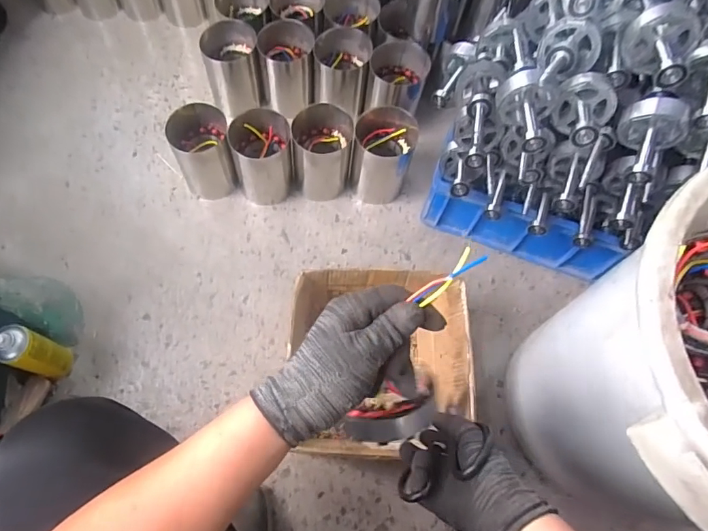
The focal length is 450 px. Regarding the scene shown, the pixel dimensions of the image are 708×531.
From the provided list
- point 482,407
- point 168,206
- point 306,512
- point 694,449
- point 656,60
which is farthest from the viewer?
point 168,206

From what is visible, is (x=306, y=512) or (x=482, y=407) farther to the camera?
(x=482, y=407)

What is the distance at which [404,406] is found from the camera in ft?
1.429

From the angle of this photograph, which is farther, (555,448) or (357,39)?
(357,39)

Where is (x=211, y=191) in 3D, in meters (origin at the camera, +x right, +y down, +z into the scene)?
(-0.312, -0.158, 0.955)

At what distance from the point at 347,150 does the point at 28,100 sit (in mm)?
802

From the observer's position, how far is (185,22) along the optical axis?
1.181 m

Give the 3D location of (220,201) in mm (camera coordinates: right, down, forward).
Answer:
(-296, -139, 966)

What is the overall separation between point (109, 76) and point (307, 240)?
2.194 feet

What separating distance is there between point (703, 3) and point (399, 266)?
1.834 feet

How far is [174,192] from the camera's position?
971mm

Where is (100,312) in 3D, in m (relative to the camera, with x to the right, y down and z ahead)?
(-0.508, 0.095, 0.836)

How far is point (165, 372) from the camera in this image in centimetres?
80.2

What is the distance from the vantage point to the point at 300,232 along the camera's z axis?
37.72 inches

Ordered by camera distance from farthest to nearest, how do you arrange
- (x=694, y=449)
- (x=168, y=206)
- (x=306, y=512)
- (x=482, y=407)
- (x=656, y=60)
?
(x=168, y=206) > (x=482, y=407) > (x=306, y=512) > (x=656, y=60) > (x=694, y=449)

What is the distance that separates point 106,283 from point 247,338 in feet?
1.032

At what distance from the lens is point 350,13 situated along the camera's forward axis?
106.6 cm

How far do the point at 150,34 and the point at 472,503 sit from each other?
1.301 m

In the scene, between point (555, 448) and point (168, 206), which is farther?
point (168, 206)

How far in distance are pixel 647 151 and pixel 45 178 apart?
1.116 meters

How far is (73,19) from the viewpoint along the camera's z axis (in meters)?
1.164

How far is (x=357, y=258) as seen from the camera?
37.23 inches

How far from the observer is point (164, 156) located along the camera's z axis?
3.275 ft
